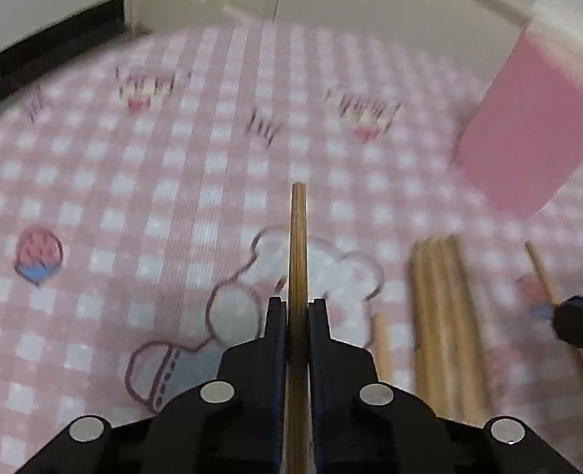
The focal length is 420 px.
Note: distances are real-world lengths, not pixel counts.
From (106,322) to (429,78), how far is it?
312mm

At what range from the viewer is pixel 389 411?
7.5 centimetres

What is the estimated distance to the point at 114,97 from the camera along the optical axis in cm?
25.1

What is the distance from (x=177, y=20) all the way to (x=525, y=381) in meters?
1.549

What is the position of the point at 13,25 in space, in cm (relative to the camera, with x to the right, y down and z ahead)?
(-98.0, -71.5, 110.8)

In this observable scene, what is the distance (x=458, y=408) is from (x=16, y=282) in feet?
0.709

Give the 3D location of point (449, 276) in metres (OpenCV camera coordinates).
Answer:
(0.086, 0.022, 0.220)

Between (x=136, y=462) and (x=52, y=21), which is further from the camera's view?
(x=52, y=21)

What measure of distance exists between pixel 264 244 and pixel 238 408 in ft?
0.444

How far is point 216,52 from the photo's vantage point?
11.75 inches

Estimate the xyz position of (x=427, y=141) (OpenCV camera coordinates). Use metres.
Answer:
(0.096, -0.067, 0.284)

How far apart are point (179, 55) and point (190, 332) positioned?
21.1cm

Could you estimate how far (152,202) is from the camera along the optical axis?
212 mm

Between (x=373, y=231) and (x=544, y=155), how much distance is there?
116 mm

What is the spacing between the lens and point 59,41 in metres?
1.316

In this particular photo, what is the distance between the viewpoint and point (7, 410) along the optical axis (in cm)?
13.8

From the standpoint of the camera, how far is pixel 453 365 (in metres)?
0.191

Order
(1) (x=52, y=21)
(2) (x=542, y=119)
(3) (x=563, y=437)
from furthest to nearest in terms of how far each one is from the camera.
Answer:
(1) (x=52, y=21), (2) (x=542, y=119), (3) (x=563, y=437)

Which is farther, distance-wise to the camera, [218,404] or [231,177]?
[231,177]

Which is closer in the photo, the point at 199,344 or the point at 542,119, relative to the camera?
the point at 199,344

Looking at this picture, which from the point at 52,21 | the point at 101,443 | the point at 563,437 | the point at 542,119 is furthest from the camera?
the point at 52,21

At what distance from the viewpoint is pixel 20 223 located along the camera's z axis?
187 millimetres

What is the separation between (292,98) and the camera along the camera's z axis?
0.281 meters
